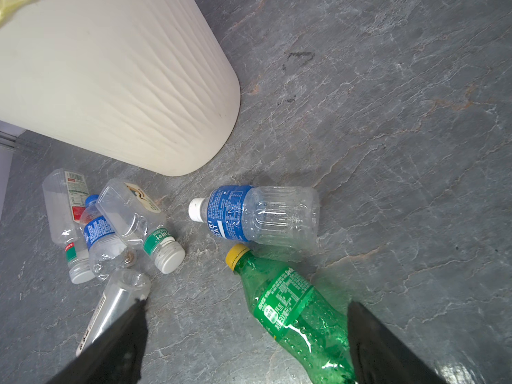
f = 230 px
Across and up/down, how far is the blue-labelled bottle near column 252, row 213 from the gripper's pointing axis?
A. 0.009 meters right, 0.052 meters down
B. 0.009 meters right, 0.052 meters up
A. 0.009 meters right, 0.052 meters down

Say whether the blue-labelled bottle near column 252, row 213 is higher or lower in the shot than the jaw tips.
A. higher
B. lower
A. higher

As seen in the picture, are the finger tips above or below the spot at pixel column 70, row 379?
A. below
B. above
B. above

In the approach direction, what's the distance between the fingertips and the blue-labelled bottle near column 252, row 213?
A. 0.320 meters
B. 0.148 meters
B. 0.148 meters

